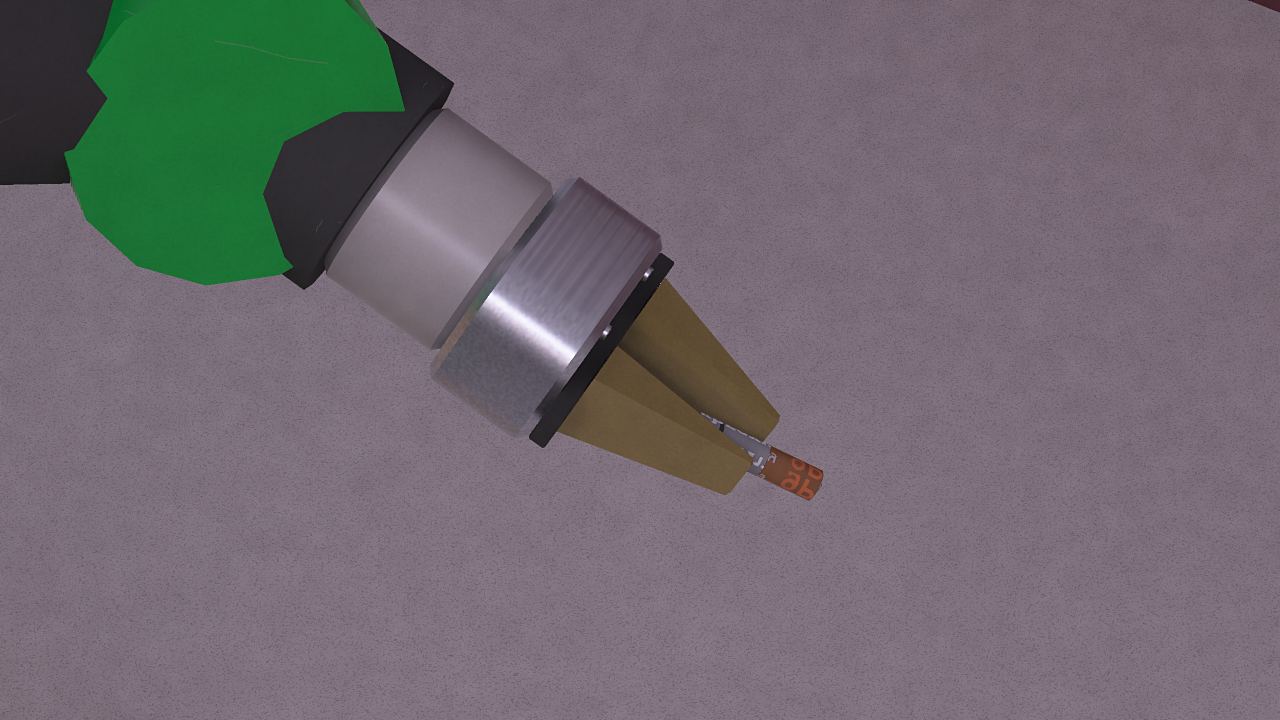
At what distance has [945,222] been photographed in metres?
3.036

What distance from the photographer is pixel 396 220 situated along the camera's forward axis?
1.096 meters

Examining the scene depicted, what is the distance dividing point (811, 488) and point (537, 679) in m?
1.339

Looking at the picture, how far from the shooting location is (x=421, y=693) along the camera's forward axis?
243.3 centimetres

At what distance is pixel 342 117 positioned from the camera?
3.573 ft

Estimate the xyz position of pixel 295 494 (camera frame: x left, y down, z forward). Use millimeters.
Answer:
(250, 98, 2641)

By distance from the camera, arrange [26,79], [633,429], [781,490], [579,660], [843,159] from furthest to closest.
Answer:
1. [843,159]
2. [781,490]
3. [579,660]
4. [633,429]
5. [26,79]

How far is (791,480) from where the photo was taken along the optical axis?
3.701ft

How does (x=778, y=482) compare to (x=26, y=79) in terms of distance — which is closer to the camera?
(x=26, y=79)

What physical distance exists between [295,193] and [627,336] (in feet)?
0.384

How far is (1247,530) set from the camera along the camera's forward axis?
2.640 meters

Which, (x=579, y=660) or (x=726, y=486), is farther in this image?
(x=579, y=660)

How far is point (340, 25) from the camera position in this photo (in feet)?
3.526

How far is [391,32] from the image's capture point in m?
3.320

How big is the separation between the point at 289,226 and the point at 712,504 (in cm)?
156.4

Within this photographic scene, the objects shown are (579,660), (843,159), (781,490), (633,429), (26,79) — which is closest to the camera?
(26,79)

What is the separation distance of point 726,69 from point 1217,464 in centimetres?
74.3

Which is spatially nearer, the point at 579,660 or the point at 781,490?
the point at 579,660

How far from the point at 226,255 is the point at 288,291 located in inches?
71.09

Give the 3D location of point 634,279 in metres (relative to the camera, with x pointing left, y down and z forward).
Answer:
(0.002, -0.025, 1.116)

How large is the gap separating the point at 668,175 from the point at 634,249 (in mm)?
1975

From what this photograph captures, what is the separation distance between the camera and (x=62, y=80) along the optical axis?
1.050 meters

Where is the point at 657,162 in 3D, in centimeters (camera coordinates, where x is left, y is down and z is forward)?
(-1.5, -16.9, 311.4)
